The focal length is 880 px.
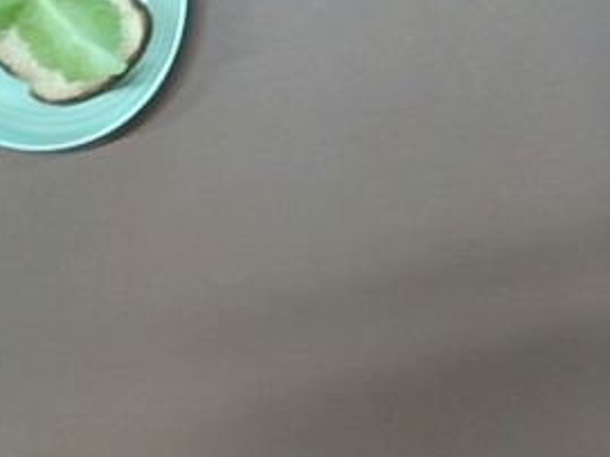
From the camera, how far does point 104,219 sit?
1.955 ft

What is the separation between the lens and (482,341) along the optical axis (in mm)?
569

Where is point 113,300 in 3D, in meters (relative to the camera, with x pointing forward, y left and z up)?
(0.605, 0.129, -0.050)

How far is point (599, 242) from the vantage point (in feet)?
1.79

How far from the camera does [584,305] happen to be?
55.5cm

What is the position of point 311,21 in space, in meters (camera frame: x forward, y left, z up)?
(0.554, -0.005, 0.128)

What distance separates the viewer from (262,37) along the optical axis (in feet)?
1.84

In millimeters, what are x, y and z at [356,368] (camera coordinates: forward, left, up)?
(586, -36, -95)

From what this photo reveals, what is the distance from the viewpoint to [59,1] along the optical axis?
0.54m

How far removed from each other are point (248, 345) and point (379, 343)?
89 millimetres

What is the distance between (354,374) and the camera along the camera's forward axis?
0.59 m

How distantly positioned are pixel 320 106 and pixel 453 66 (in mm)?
87

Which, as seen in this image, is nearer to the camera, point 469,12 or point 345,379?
point 469,12

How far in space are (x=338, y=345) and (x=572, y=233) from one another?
171 mm

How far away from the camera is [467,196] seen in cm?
55.6

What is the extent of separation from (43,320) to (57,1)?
0.22 meters

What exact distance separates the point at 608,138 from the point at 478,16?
0.364 ft

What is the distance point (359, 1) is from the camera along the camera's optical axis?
547 mm

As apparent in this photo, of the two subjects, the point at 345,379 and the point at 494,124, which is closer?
the point at 494,124

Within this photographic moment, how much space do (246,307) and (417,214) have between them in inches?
5.15
